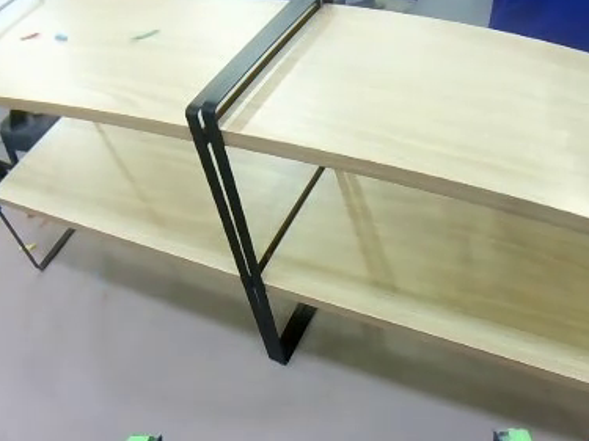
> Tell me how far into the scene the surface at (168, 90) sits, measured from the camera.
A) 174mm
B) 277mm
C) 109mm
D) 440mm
D) 440mm
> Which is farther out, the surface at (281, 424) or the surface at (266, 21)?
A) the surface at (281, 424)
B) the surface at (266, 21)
A) the surface at (281, 424)
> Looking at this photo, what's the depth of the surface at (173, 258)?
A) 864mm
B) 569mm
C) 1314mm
B) 569mm
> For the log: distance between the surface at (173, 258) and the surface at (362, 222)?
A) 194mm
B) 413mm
A) 194mm
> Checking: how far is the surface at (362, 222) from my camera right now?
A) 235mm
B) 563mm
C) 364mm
B) 563mm
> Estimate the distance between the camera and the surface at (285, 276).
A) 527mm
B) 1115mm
A) 527mm
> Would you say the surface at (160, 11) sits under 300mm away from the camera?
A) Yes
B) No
B) No
